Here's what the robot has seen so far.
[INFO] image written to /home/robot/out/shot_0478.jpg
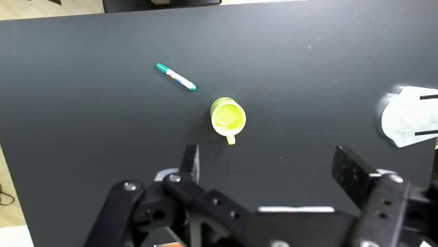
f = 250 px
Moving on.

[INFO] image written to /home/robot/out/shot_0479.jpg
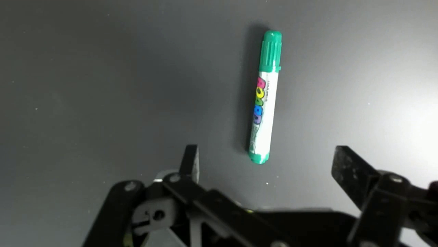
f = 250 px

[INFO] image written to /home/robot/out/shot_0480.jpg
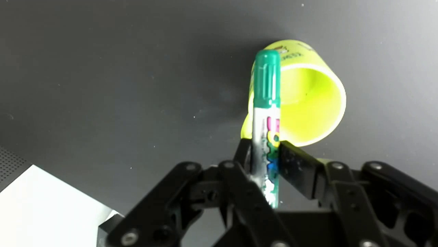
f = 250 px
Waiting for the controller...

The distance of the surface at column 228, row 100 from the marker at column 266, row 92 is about 7.5 inches.
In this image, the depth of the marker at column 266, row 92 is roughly 6.0 inches.
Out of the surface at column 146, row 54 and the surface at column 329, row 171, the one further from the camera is the surface at column 146, row 54.
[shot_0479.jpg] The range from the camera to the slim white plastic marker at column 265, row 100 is 8.7 inches.
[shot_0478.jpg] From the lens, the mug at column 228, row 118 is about 28.1 inches away.
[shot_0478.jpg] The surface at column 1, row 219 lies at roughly 68.4 inches from the camera.
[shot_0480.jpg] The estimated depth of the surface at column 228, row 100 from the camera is 13.4 inches.
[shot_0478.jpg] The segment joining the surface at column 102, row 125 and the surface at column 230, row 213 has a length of 27.2 inches.
